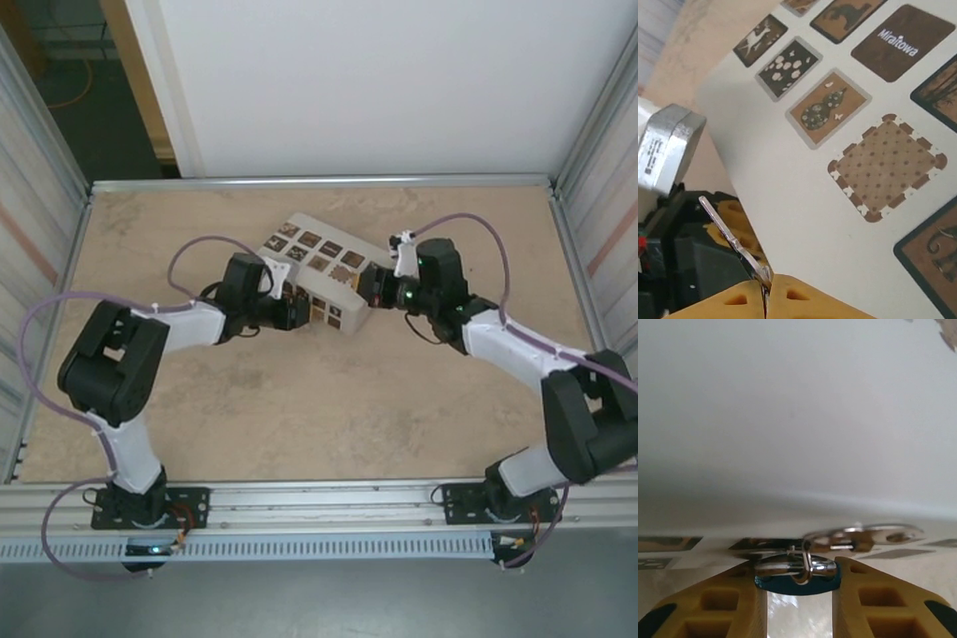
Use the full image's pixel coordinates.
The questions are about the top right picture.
Tell me how far into the scene point (698, 292) sits, measured from the camera. (Unit: centimetres)
Answer: 20.1 cm
Can you tell how far point (705, 18) is from the camera (centimetres)?
Answer: 59.8 cm
How far is point (768, 186) from where the picture was taken (centimetres)?
Answer: 19.6 cm
depth of point (932, 63)
(Unit: centimetres)
Answer: 17.0 cm
If I'm looking through this camera, how far away is point (820, 280) (centimetres)?
Answer: 15.9 cm
Can you tell how far point (695, 57) is from the camera (centimetres)?
Answer: 56.7 cm
What depth does the camera see point (814, 225) at (centimetres)?
Answer: 17.0 cm
